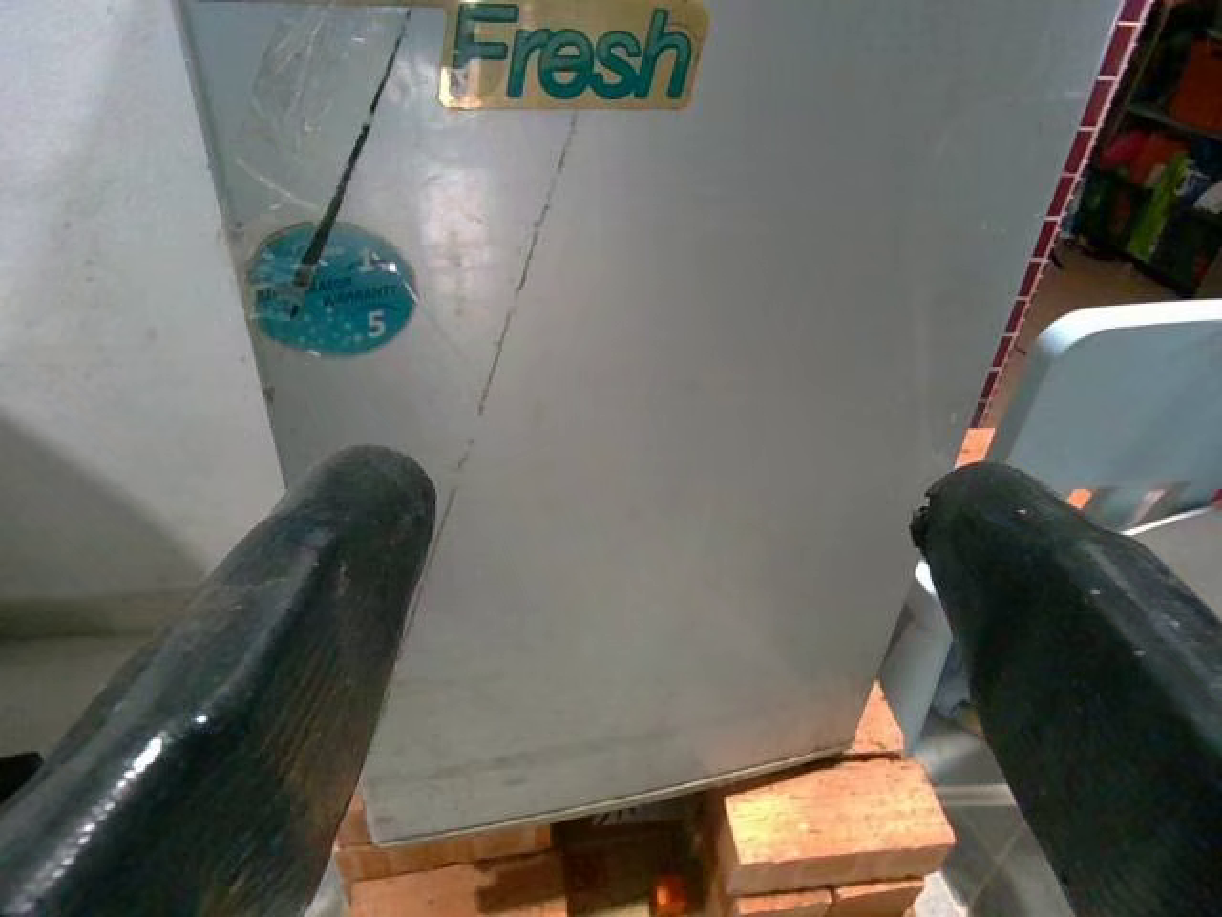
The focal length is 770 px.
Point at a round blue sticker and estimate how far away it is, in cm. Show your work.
Location: (358, 300)
Edge pixels: (252, 289), (413, 289)
Span in pixels = 413 − 252 = 161 px
Real span ≈ 7.2 cm
Depth = focal length × real span ÷ span in pixels = 770 × 7.2 ÷ 161 = 34.4 cm
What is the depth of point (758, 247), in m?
0.396
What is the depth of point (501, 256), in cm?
36.7
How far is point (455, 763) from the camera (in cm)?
57.6
